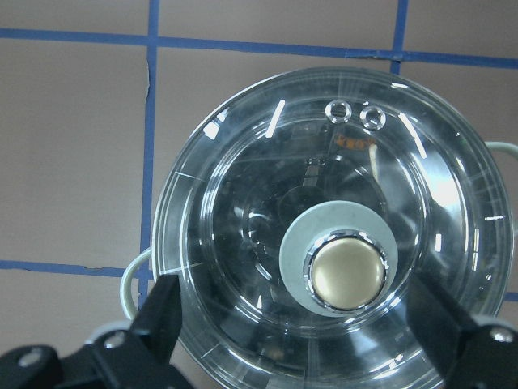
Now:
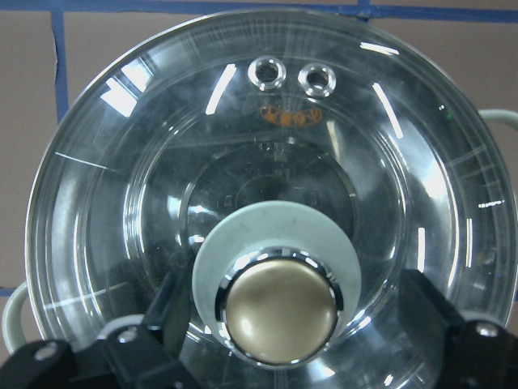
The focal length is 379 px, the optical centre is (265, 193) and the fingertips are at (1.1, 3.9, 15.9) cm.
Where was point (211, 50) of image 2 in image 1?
[295, 93]
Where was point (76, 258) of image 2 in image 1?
[181, 240]
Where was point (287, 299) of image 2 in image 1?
[352, 264]
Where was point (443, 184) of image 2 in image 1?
[457, 198]
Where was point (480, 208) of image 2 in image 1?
[486, 221]
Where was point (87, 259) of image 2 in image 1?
[186, 242]
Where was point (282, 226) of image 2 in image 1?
[346, 217]
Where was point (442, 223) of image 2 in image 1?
[454, 230]
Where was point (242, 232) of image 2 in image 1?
[317, 221]
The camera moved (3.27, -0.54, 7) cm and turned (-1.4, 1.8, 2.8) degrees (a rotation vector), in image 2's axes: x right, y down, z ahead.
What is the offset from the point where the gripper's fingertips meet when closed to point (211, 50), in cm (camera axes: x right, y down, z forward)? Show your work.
In image 1: (295, 93)
Lens distortion: small
Without the rotation = (295, 93) rotated by (1.4, -1.8, -2.8) degrees = (278, 82)
Parallax in x = 278 - 211 = 67 px
Pixels from centre = 278 - 265 = 13 px
Depth = (focal length × move right - pixels from centre × move ahead) / parallax = (379 × 3.27 - 13 × 7) / 67 = (1239.33 - 91) / 67 = 1148.33 / 67 = 17.1 cm
Right of the camera = (x - centre x) × depth / focal length = (211 - 265) × 17.1 / 379 = -2.4 cm
Down from the camera = (y - centre y) × depth / focal length = (50 - 193) × 17.1 / 379 = -6.5 cm
Offset = (right, down, depth) - fingertips = (-2.4, -6.5, 17.1) - (1.1, 3.9, 15.9) = (-3.5, -10.4, 1.2) cm
Is that point where the fingertips would close? no
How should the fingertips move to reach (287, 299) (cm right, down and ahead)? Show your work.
In image 1: (352, 264)
Lens distortion: small
Without the rotation = (352, 264) rotated by (1.4, -1.8, -2.8) degrees = (342, 250)
Parallax in x = 342 - 287 = 55 px
Pixels from centre = 342 - 265 = 77 px
Depth = (focal length × move right - pixels from centre × move ahead) / parallax = (379 × 3.27 - 77 × 7) / 55 = (1239.33 - 539) / 55 = 700.33 / 55 = 12.7 cm
Right of the camera = (x - centre x) × depth / focal length = (287 - 265) × 12.7 / 379 = 0.7 cm
Down from the camera = (y - centre y) × depth / focal length = (299 - 193) × 12.7 / 379 = 3.6 cm
Offset = (right, down, depth) - fingertips = (0.7, 3.6, 12.7) - (1.1, 3.9, 15.9) = (-0.4, -0.3, -3.2) cm
Is that point where the fingertips would close? maybe
